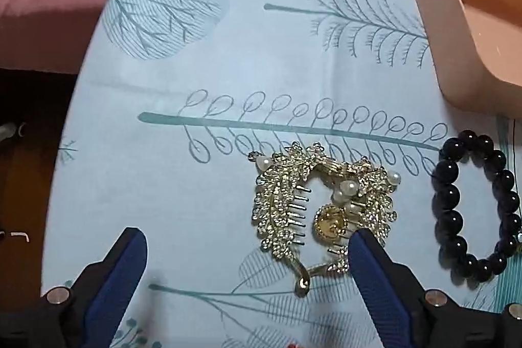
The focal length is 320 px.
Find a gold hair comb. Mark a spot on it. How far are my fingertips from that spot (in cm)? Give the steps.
Where the fingertips would meet: pixel (243, 233), depth ≈ 13.1 cm
Gold hair comb: pixel (363, 186), depth ≈ 16.1 cm
Forward = object depth − fingertip depth = 16.1 − 13.1 = 3.0 cm
Right of the fingertips ≈ 6.5 cm
Down from the fingertips ≈ -1.6 cm
Straight-line distance = √(forward² + right² + down²) = √(3.0² + 6.5² + (-1.6)²) = 7.3 cm
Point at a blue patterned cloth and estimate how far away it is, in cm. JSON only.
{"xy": [261, 20], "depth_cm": 19.0}
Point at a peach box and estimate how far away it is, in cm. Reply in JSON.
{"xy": [502, 47], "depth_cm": 19.8}
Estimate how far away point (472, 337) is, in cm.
5.1
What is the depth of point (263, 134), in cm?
16.9
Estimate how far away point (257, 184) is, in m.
0.161
